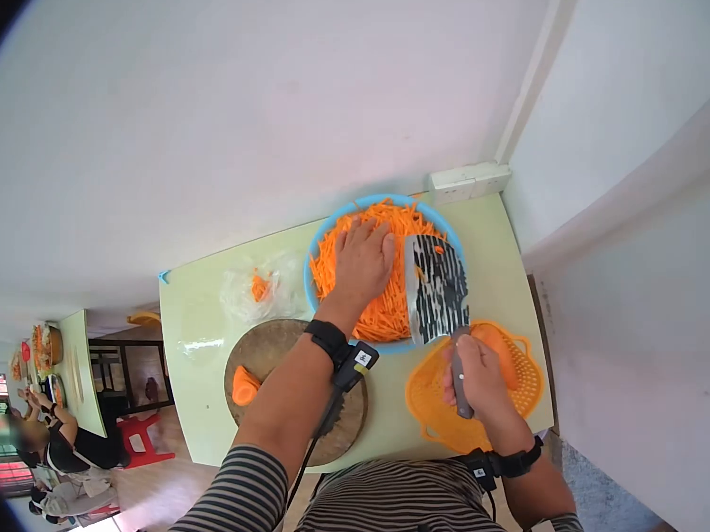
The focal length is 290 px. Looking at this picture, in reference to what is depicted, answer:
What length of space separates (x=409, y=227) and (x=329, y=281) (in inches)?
6.56

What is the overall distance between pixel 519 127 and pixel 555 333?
2.766ft

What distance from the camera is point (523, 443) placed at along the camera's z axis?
26.8 cm

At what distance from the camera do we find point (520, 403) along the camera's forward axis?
444 mm

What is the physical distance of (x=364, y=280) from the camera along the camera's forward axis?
0.408 meters

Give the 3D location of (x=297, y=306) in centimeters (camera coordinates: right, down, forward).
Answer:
(-12.1, 8.4, 60.7)

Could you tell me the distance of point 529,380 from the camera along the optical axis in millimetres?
449

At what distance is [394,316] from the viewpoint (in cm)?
47.1

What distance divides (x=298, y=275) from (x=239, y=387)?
28.7 centimetres

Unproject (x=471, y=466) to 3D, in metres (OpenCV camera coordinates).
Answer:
(0.148, 0.269, 0.299)

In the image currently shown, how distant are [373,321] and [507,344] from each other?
249mm

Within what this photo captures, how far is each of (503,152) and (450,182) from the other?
123mm

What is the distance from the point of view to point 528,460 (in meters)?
0.258

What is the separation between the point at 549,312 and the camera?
3.060ft

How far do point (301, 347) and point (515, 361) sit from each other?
0.398m

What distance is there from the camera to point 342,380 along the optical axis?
35.4 cm

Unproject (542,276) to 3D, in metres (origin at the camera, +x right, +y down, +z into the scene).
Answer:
(0.714, 0.039, 0.948)

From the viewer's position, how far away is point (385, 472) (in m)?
0.350
